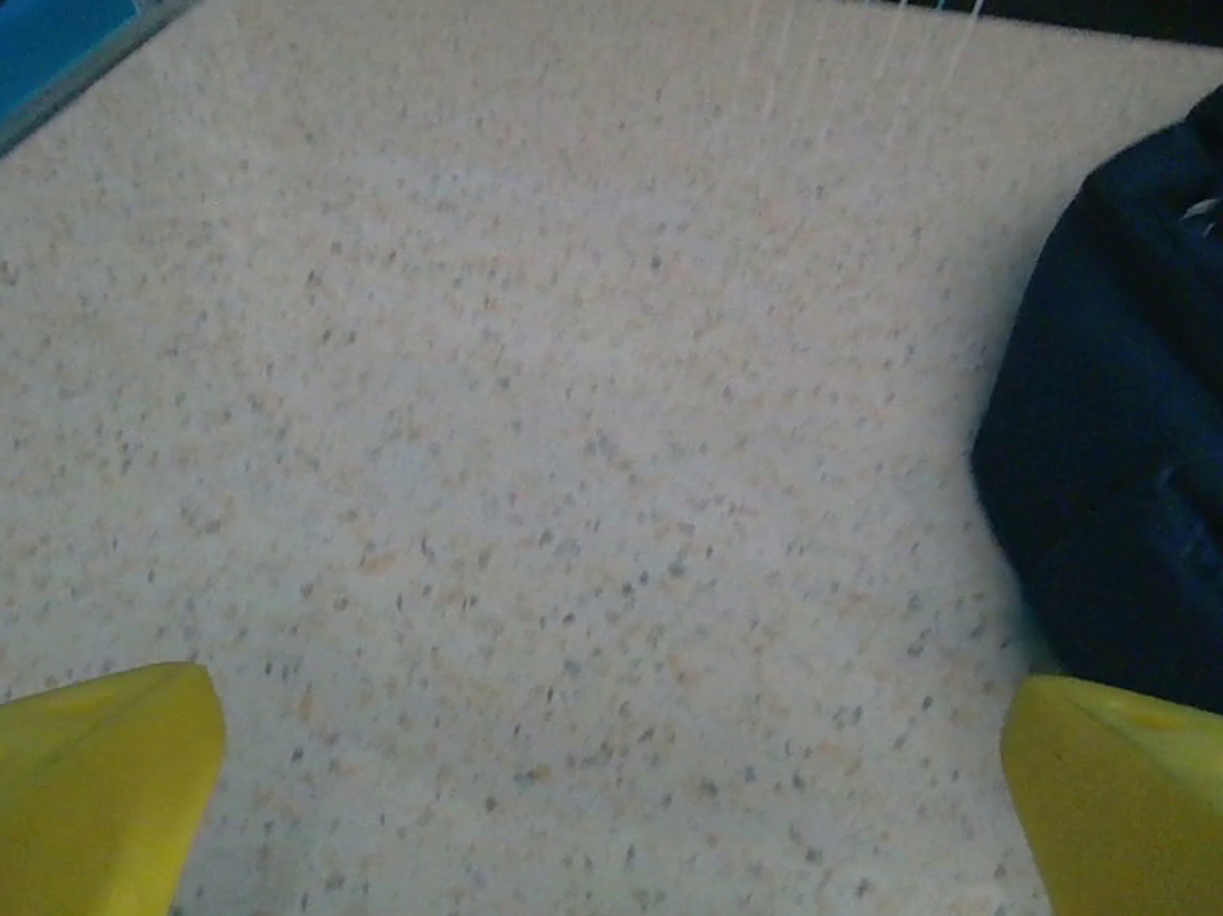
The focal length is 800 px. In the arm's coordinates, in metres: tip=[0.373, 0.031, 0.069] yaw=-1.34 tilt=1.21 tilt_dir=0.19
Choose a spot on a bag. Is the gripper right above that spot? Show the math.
Bag: pixel (1112, 448)
Where the gripper would land: (578, 855)
Error right in the picture ≈ 0.109 m
Error up in the picture ≈ 0.072 m
Picture right, in the arm's axes = (cos(yaw), sin(yaw)) = (cos(-1.34), sin(-1.34)) = (0.229, -0.973)
Picture up, in the arm's axes = (-sin(yaw), cos(yaw)) = (0.973, 0.229)
Move = error right * picture right + error up * picture up = 0.109 * (0.229, -0.973) + 0.072 * (0.973, 0.229) = (0.095, -0.090) m
Target = tip + move = (0.373, 0.031) + (0.095, -0.090) = (0.468, -0.059) m
Distance to move = sqrt(0.095^2 + (-0.090)^2) = 0.131 m
Lined up (within 0.02 m)? 0.131 >= 0.02, so no
